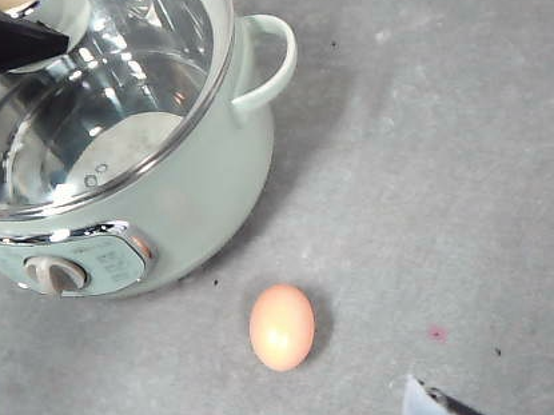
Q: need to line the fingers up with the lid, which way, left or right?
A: left
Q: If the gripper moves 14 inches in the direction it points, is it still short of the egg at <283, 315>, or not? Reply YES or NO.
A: NO
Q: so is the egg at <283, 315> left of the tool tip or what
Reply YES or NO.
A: NO
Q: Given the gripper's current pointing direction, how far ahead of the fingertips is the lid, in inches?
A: 15.7 inches
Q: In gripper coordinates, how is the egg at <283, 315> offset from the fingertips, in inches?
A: 1.8 inches right, 3.6 inches down, 9.3 inches forward
